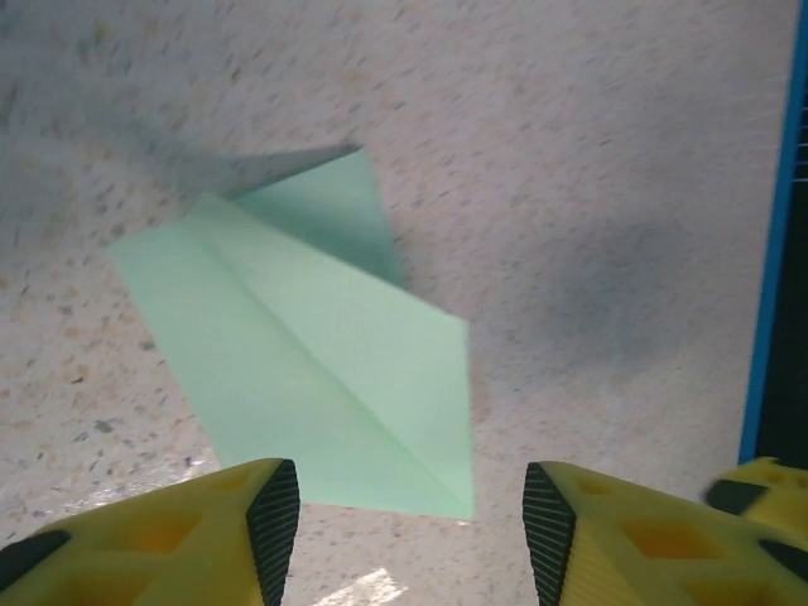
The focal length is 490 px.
[request] More than 4 cm wide: is that true of the paper at (x=304, y=359)? (Y/N)
[reply] Y.
